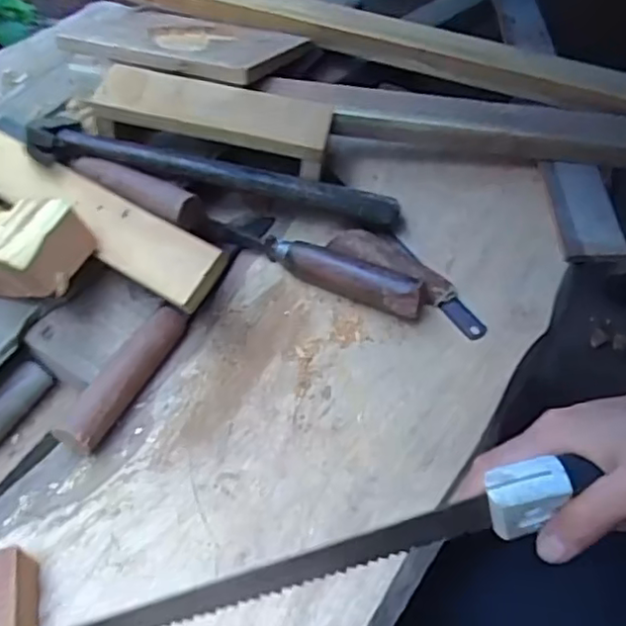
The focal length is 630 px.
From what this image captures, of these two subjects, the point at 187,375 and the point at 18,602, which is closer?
the point at 18,602

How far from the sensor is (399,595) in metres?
0.408

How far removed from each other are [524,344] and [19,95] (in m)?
0.576

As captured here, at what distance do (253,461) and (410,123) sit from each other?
334 mm

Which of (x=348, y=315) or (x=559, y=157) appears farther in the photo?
(x=559, y=157)

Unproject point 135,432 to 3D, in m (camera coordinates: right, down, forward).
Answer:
(-0.130, 0.087, 0.478)

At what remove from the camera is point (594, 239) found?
0.527 meters

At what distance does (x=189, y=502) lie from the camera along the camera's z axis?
0.441 metres

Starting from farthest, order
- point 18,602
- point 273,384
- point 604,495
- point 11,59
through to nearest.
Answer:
point 11,59
point 273,384
point 18,602
point 604,495

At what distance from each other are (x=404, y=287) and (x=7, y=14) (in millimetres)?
1966

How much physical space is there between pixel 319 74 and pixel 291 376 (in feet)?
1.256

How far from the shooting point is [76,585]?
0.417 m

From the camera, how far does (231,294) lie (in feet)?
1.798

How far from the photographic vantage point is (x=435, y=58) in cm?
63.6

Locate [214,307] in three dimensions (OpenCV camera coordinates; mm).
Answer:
(-84, -6, 541)

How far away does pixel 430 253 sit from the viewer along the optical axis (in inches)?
21.42

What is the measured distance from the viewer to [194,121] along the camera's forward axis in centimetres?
53.7

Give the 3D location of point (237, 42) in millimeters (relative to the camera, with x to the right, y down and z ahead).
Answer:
(-79, -286, 645)

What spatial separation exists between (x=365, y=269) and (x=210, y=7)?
381mm

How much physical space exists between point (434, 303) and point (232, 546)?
237 mm

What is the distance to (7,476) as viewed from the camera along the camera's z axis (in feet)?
1.601

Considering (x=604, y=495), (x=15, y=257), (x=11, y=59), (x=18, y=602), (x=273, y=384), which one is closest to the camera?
(x=604, y=495)

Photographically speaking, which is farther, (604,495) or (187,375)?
(187,375)
